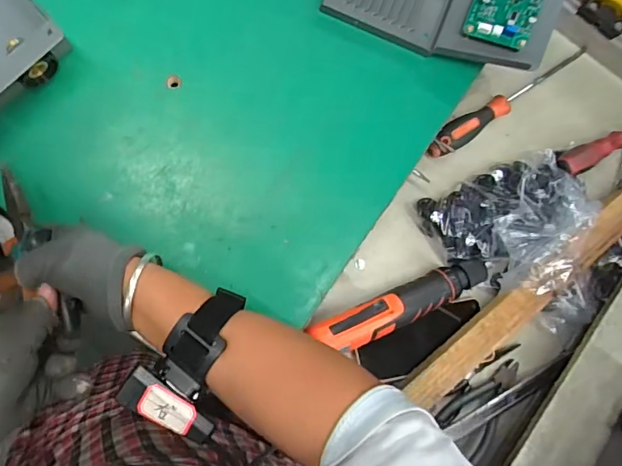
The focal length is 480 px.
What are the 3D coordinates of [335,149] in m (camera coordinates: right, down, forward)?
(0.023, -0.083, 0.484)

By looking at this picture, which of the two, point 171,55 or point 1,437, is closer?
point 1,437

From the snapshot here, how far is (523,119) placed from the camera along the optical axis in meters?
0.619

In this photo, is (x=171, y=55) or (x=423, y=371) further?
(x=423, y=371)

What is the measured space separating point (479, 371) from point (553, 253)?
16.5 centimetres

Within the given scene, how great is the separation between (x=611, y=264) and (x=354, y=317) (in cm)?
31.4

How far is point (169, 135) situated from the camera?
1.524 ft

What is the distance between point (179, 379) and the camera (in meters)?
0.322

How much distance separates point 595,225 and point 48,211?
573 millimetres

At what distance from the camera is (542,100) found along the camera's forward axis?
62.1 centimetres

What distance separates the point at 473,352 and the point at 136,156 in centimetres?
41.8

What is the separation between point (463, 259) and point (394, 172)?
15.2cm

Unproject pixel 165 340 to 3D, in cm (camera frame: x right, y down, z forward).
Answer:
(-9.7, 7.1, 31.2)

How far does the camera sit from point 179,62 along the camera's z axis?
0.473 m

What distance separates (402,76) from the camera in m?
0.495

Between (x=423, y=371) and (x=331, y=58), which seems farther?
(x=423, y=371)

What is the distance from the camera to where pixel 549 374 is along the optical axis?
0.562m

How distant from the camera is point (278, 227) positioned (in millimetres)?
473

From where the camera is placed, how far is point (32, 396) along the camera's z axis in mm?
332

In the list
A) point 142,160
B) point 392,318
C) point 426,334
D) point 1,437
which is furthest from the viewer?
point 426,334

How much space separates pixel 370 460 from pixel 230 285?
9.71 inches

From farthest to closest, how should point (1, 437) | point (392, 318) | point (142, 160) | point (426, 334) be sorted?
point (426, 334) → point (392, 318) → point (142, 160) → point (1, 437)

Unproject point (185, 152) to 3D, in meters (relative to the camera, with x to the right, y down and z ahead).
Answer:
(-0.123, -0.078, 0.464)
